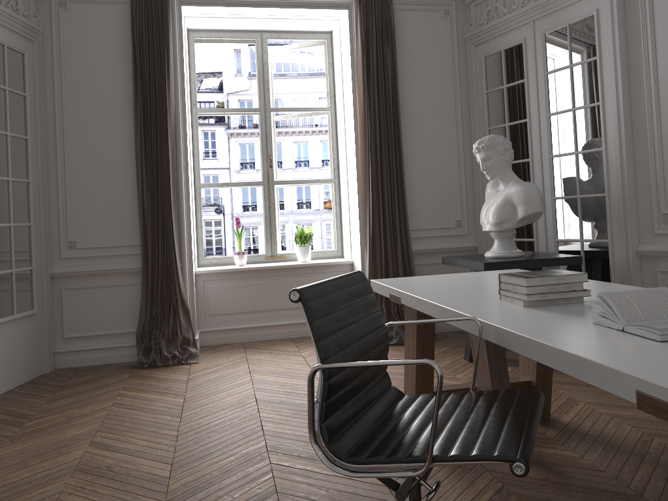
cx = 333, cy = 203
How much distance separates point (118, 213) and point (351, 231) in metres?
2.10

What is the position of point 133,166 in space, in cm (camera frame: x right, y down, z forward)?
(-169, -31, 486)

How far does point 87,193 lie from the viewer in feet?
15.7

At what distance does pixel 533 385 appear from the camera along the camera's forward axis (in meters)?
2.95

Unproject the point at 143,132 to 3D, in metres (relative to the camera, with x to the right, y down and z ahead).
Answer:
(-1.59, -0.59, 4.82)

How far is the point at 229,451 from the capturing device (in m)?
2.79

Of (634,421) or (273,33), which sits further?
(273,33)

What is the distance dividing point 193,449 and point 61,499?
633 mm

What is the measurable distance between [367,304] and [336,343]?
0.30 m

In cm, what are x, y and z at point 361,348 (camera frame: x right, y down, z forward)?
(8, 42, 168)

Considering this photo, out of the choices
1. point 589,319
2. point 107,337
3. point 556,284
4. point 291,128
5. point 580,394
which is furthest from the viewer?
point 291,128

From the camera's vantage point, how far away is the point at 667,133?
380 cm

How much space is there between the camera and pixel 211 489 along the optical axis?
94.4 inches

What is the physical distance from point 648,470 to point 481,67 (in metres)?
3.73

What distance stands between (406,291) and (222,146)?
6.31 meters

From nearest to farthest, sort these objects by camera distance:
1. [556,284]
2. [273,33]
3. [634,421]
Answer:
1. [556,284]
2. [634,421]
3. [273,33]

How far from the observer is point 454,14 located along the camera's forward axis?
5482mm

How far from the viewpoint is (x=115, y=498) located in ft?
7.74

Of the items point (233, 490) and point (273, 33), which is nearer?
point (233, 490)

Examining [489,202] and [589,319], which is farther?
[489,202]

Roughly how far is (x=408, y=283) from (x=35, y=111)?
3.38 m

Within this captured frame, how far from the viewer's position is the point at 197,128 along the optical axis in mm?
5625

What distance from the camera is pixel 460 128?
17.9 ft
